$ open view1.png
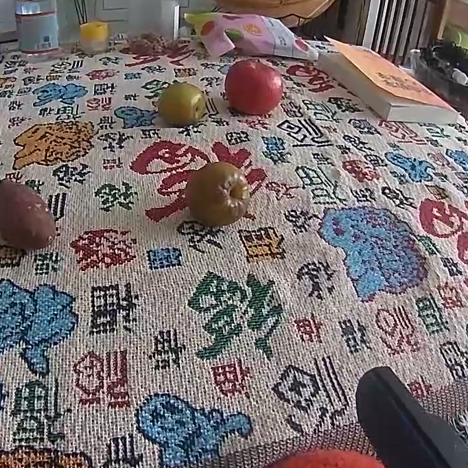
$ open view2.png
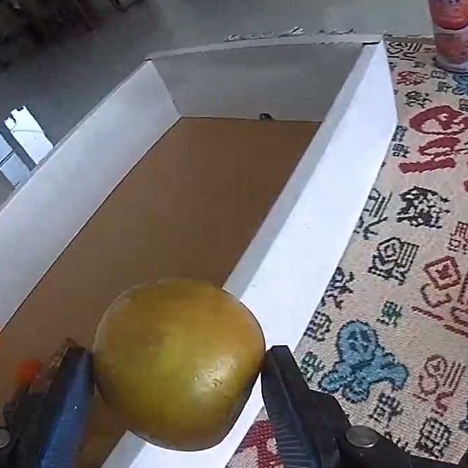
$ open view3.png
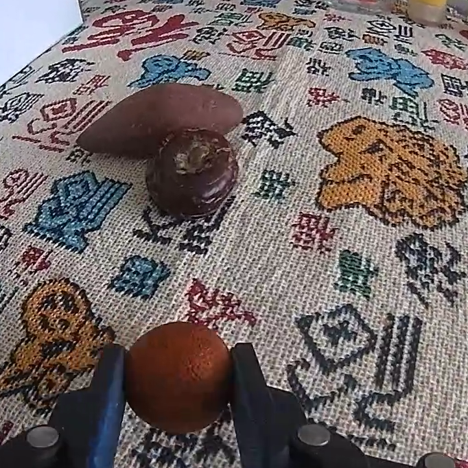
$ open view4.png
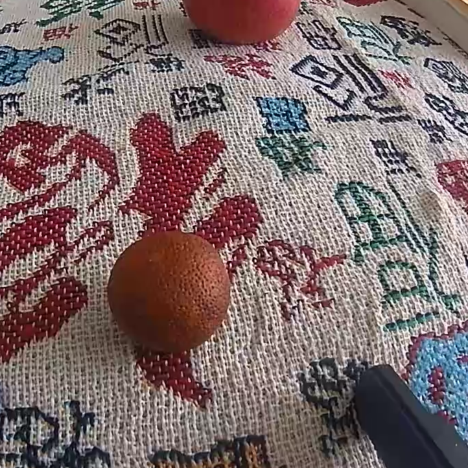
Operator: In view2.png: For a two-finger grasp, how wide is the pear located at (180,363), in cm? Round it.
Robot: 5 centimetres or so.
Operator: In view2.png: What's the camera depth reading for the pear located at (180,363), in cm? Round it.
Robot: Somewhere near 11 centimetres.
